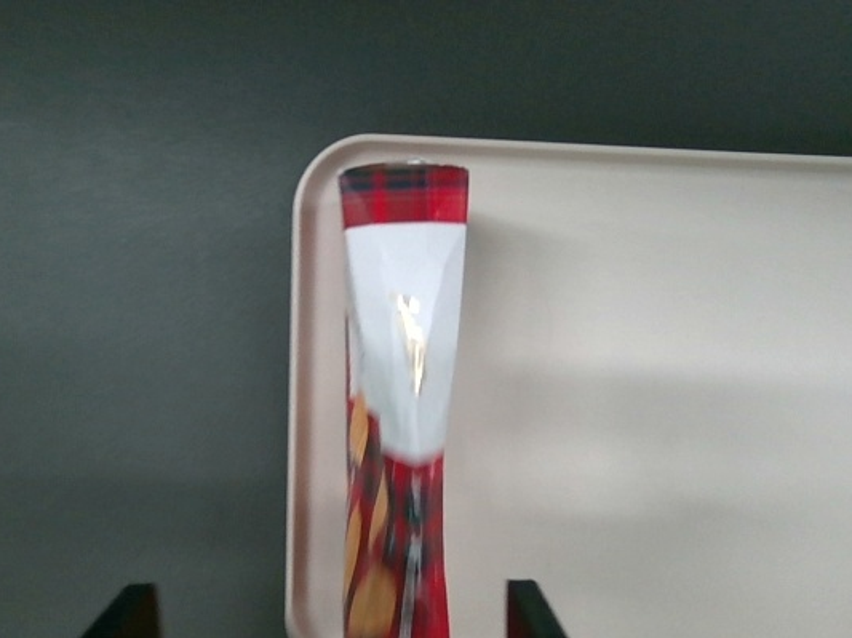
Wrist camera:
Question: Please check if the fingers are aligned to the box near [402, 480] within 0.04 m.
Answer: yes

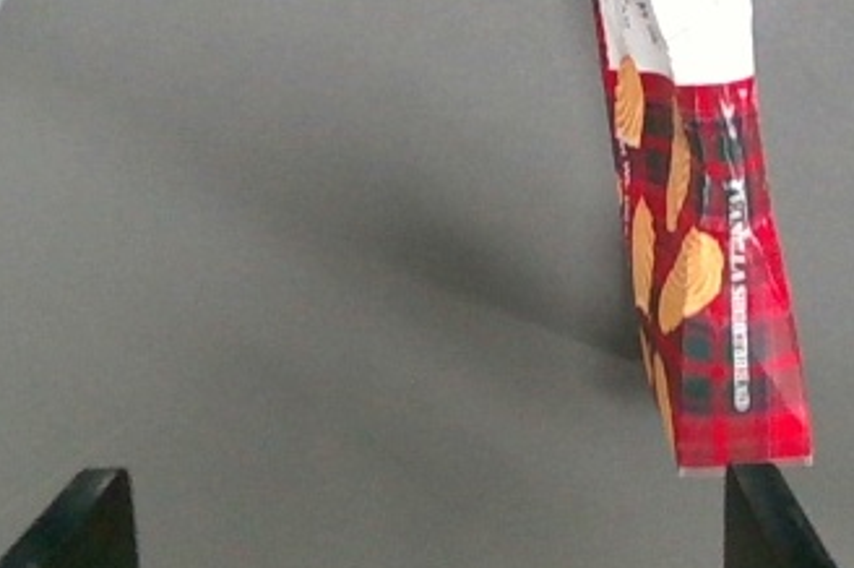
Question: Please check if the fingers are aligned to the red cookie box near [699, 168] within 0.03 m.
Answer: no

